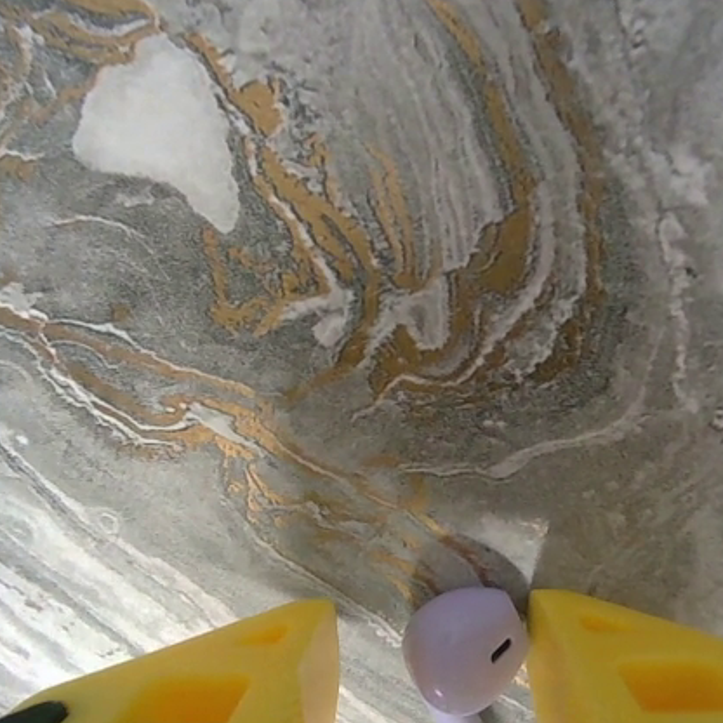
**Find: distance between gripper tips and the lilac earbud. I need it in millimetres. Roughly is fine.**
8 mm

